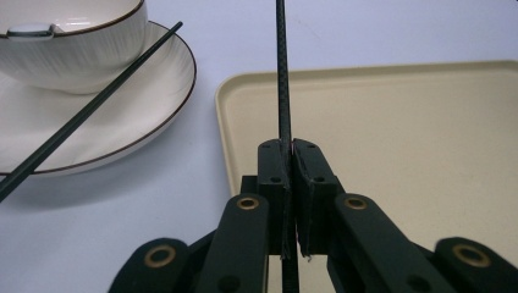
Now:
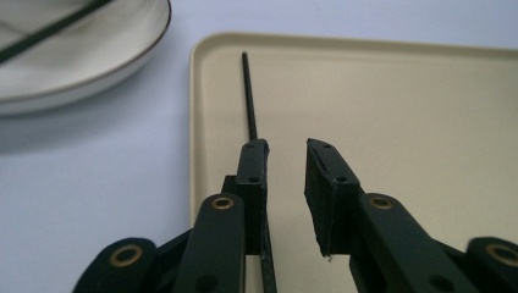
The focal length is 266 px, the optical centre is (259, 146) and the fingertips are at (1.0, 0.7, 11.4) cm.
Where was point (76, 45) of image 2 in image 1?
[118, 100]
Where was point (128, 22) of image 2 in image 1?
[155, 71]
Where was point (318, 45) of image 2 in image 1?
[322, 75]
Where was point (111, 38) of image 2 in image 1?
[145, 90]
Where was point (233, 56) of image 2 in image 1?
[251, 93]
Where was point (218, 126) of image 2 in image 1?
[246, 153]
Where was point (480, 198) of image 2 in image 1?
[479, 204]
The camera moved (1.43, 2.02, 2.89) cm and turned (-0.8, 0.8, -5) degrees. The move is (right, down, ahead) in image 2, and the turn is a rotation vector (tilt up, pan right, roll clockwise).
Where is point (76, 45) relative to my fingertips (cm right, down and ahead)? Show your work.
In image 1: (118, 100)
Lens distortion: small
With the camera's turn undone = (118, 100) rotated by (0.8, -0.8, 5) degrees = (118, 83)
Disparity in x = 118 - 76 = 42 px
Pixels from centre = 118 - 259 = -141 px
Depth = (focal length × move right - pixels from centre × move ahead) / disparity = (266 × 1.43 - (-141) × 2.89) / 42 = (380.38 - (-407.49)) / 42 = 787.87 / 42 = 18.8 cm
Right of the camera ≈ -13.1 cm
Down from the camera ≈ -7.2 cm
Offset = (right, down, depth) - fingertips = (-13.1, -7.2, 18.8) - (1.0, 0.7, 11.4) = (-14.1, -7.9, 7.4) cm
If I closed now, would that point be between the fingertips? no
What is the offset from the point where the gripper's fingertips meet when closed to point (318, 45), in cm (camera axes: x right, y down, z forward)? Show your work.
In image 1: (322, 75)
Lens distortion: small
With the camera's turn undone = (322, 75) rotated by (0.8, -0.8, 5) degrees = (324, 77)
Disparity in y = 77 - 45 = 32 px
Pixels from centre = 77 - 146 = -69 px
Depth = (focal length × move down - pixels from centre × move ahead) / disparity = (266 × 2.02 - (-69) × 2.89) / 32 = (537.32 - (-199.41)) / 32 = 736.73 / 32 = 23.0 cm
Right of the camera = (x - centre x) × depth / focal length = (318 - 259) × 23.0 / 266 = 5.1 cm
Down from the camera = (y - centre y) × depth / focal length = (45 - 146) × 23.0 / 266 = -8.7 cm
Offset = (right, down, depth) - fingertips = (5.1, -8.7, 23.0) - (1.0, 0.7, 11.4) = (4.1, -9.4, 11.6) cm
If I closed now, would that point be between the fingertips? no
